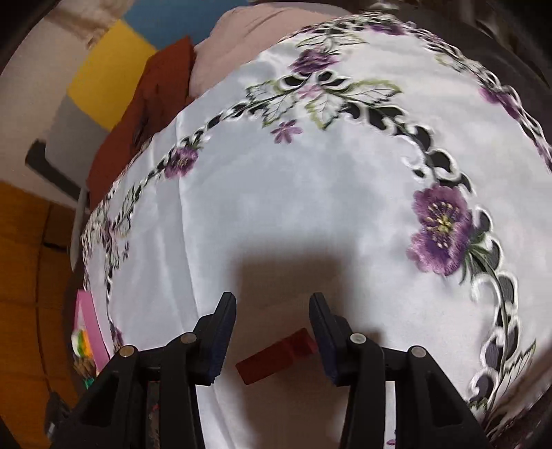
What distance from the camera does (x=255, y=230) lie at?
162 mm

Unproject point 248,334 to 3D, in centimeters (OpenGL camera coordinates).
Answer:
(-1.6, -6.7, -14.2)

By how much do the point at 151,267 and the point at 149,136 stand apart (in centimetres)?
47.1

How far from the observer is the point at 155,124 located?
1.394ft

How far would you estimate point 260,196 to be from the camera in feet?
0.550

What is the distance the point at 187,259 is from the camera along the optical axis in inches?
7.39

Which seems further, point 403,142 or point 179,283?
point 179,283

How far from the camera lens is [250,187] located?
6.87 inches

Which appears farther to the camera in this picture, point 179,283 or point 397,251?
point 179,283

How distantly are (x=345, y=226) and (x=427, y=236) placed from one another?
0.180ft

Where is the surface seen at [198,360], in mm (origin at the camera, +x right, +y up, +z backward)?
(-27, -45, -67)

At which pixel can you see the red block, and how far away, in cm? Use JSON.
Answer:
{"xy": [276, 356], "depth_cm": 12.7}

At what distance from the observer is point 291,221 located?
0.493ft

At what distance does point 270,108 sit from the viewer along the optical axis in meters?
0.189

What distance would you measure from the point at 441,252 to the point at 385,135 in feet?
0.310

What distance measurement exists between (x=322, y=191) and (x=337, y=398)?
141 mm

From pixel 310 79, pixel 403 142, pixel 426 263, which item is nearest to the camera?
pixel 426 263

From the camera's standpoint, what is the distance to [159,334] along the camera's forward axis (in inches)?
7.25
